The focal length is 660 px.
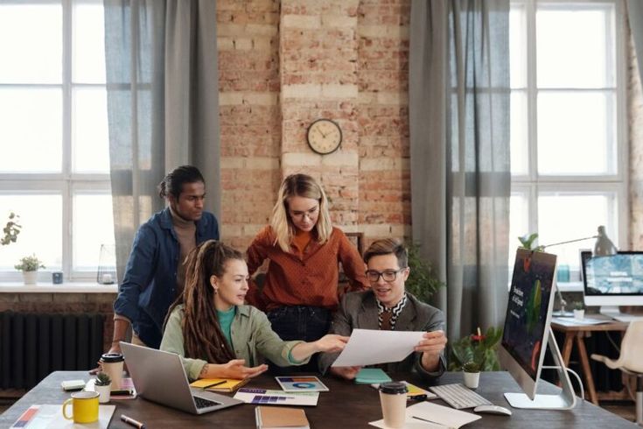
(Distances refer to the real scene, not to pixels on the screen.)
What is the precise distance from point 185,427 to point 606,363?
327cm

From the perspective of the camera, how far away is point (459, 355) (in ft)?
8.81

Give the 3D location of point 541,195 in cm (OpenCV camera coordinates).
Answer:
(168, -14, 503)

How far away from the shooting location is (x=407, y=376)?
2346 mm

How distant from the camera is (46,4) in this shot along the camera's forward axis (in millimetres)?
4805

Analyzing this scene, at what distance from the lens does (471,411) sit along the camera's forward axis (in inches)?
75.8

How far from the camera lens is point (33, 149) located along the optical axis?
4.79m

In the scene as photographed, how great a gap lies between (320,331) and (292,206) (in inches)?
23.1

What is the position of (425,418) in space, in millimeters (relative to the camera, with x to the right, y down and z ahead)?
(289, 566, 1825)

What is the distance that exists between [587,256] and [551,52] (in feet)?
5.37

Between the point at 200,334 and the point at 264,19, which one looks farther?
the point at 264,19

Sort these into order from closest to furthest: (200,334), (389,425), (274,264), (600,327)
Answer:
(389,425) < (200,334) < (274,264) < (600,327)

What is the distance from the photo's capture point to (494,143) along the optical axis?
4590 mm

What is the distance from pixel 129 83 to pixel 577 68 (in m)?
3.34

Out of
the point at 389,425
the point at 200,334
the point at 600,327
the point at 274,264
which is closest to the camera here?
the point at 389,425

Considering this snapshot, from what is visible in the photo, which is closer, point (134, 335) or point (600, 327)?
point (134, 335)

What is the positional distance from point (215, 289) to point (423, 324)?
31.2 inches

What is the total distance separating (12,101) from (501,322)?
3825 millimetres

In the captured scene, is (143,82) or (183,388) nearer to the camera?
(183,388)

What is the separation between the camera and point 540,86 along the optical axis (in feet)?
16.6

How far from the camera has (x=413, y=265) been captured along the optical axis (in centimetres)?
426

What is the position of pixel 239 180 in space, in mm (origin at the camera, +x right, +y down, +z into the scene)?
(-579, -237, 4637)

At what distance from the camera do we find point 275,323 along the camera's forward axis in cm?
302
